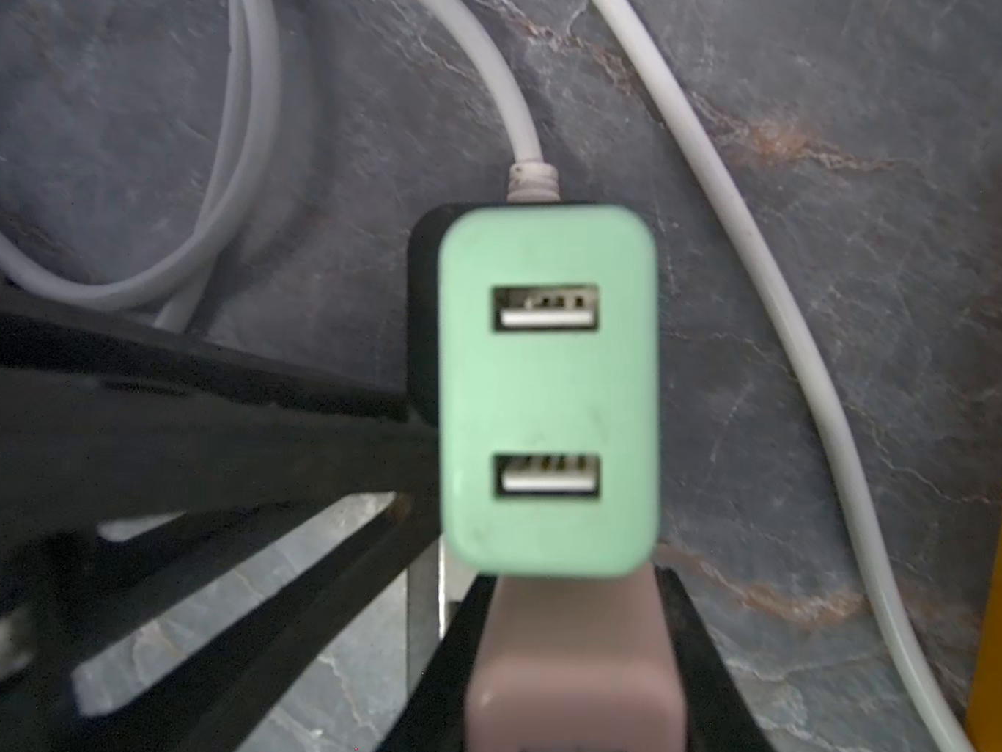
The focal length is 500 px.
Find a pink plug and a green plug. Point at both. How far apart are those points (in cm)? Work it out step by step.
Pink plug: at (575, 680), depth ≈ 5.7 cm
Green plug: at (546, 390), depth ≈ 5.8 cm
Difference across the image ≈ 3.2 cm
Depth difference = 5.8 - 5.7 = 0.1 cm
Straight-line distance = sqrt(difference across the image^2 + depth difference^2) = sqrt(3.2^2 + 0.1^2) = 3.2 cm
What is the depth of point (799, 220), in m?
0.130
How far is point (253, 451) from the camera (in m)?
0.068
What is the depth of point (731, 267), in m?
0.131
